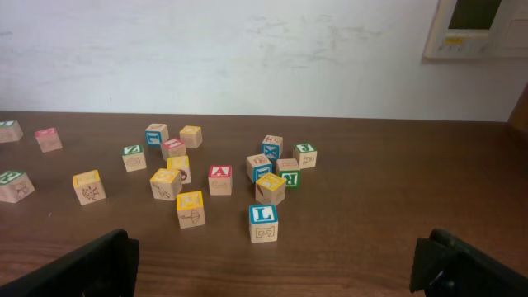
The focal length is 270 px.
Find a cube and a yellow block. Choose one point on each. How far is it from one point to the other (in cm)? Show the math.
Cube: at (262, 213), depth: about 30.4 cm
Yellow block: at (190, 200), depth: about 32.2 cm
Difference in the image plane: about 8.8 cm
Depth difference = 32.2 - 30.4 = 1.8 cm
Straight-line distance = sqrt(difference in the image plane^2 + depth difference^2) = sqrt(8.8^2 + 1.8^2) = 9.0 cm
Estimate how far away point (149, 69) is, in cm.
59.1
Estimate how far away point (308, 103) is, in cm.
62.3
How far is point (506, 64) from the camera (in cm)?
57.1
